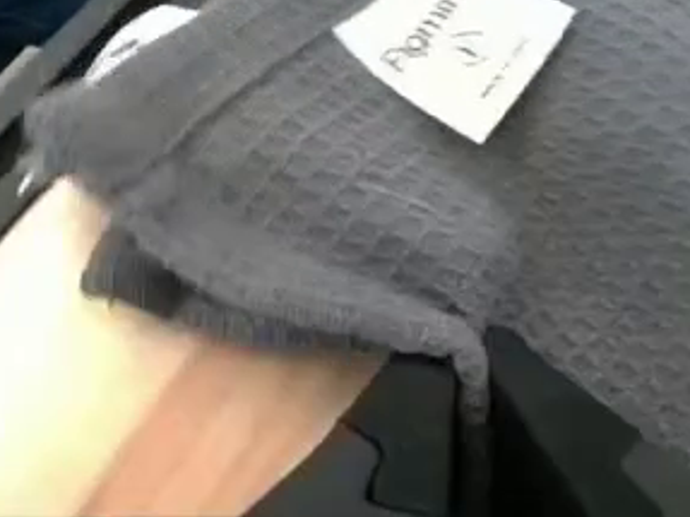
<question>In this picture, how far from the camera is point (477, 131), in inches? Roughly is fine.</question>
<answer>Around 5 in.</answer>
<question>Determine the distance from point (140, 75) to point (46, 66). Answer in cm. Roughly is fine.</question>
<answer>It comes to 3 cm.</answer>
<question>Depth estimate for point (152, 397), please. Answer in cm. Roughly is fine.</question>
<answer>Roughly 11 cm from the viewpoint.</answer>
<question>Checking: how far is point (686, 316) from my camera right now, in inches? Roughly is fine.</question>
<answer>About 4 in from the camera.</answer>
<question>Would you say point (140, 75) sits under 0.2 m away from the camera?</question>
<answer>Yes</answer>
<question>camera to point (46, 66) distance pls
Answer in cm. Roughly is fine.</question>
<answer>It's 13 cm away.</answer>
